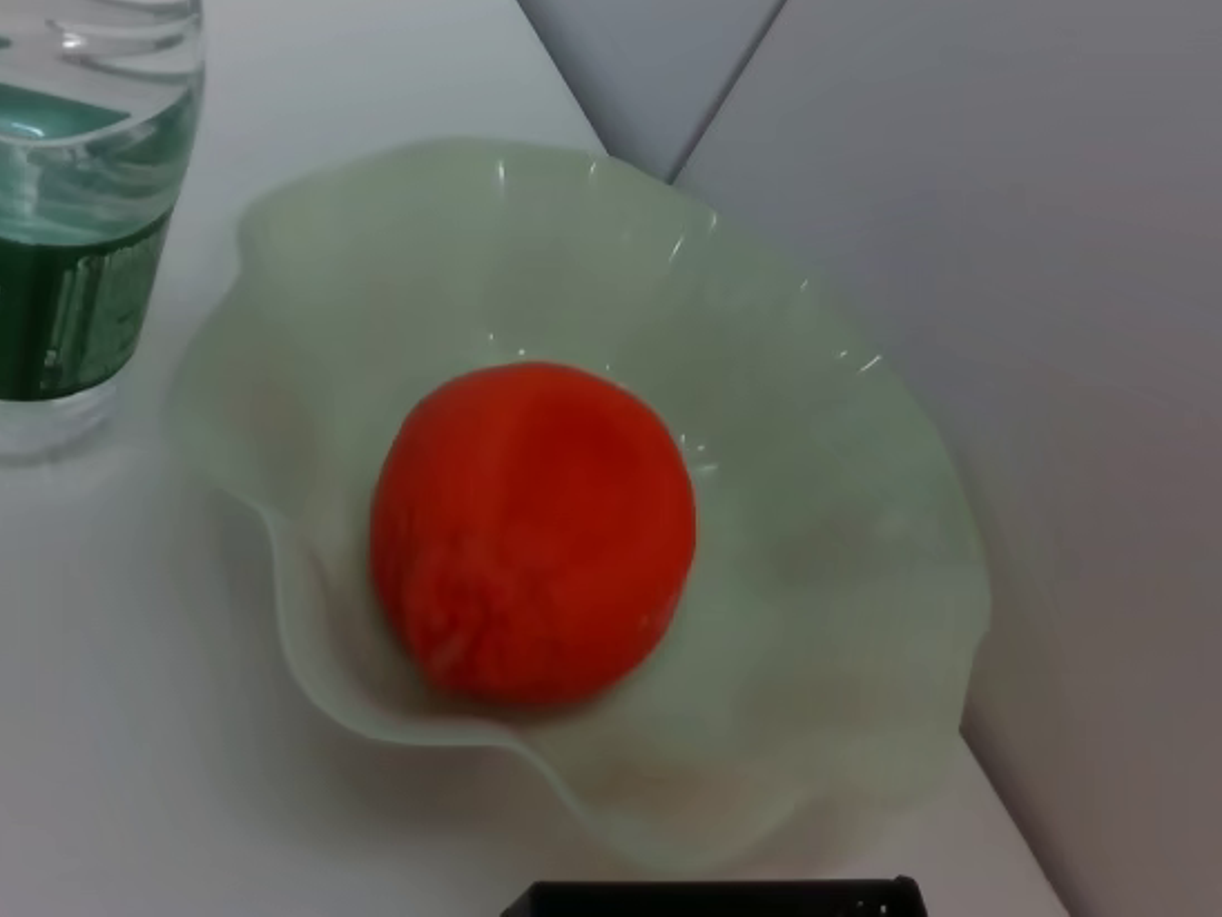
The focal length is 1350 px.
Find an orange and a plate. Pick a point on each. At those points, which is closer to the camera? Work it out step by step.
Orange: at (536, 529), depth ≈ 30.7 cm
Plate: at (808, 429), depth ≈ 39.9 cm
Depths: 30.7 < 39.9
Closer: orange
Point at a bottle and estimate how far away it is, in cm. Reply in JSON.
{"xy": [36, 157], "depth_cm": 26.4}
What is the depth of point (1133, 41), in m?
0.343
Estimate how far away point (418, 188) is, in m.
0.376
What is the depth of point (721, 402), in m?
0.410
